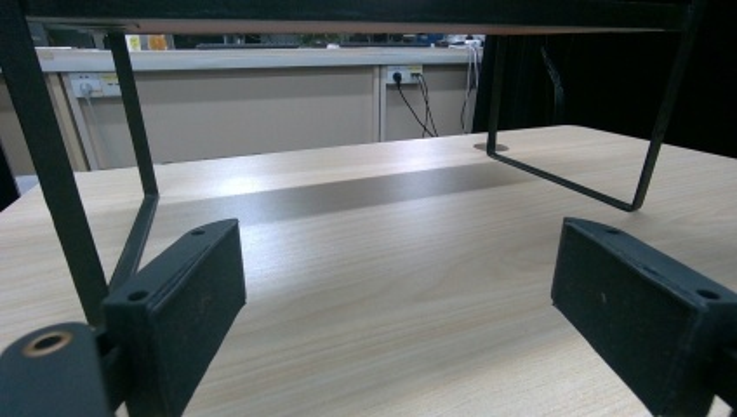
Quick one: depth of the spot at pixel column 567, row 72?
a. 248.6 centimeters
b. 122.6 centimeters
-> b.
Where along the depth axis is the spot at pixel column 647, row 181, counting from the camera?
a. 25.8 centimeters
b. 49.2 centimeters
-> a.
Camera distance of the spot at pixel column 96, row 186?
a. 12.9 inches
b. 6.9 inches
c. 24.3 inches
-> a.
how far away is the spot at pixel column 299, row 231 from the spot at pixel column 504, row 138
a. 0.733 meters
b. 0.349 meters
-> b.
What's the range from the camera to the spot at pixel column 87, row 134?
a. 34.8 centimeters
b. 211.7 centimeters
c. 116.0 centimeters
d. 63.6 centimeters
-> c.
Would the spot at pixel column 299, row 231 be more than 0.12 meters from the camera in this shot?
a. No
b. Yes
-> b.
